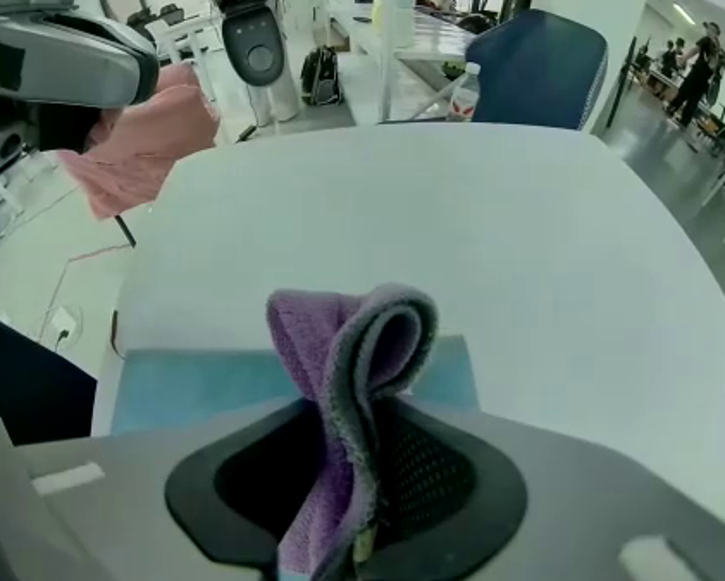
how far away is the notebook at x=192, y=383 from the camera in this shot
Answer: 5.2 inches
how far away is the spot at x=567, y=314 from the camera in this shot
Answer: 6.4 inches
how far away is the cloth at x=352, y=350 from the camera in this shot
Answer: 3.9 inches
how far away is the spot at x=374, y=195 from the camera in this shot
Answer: 8.4 inches
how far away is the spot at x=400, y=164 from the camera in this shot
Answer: 9.2 inches
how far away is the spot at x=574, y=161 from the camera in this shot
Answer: 10.1 inches
